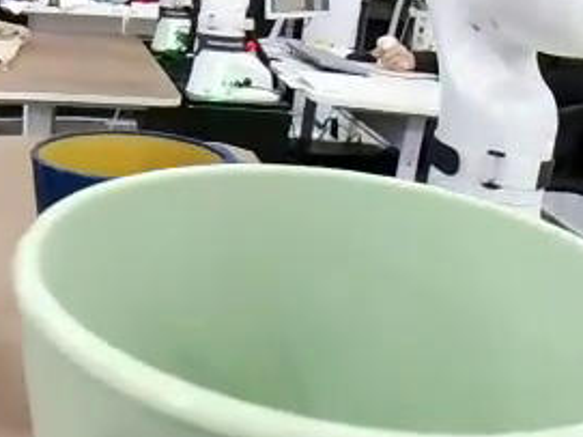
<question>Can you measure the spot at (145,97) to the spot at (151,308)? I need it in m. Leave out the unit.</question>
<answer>1.53</answer>
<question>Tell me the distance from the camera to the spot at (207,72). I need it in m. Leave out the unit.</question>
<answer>1.76</answer>
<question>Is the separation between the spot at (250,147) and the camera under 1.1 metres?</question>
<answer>no</answer>
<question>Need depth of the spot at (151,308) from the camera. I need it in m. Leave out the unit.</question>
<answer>0.12</answer>
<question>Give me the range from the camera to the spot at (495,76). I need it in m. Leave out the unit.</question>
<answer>0.68</answer>
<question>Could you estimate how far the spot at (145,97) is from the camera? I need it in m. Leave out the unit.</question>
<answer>1.60</answer>
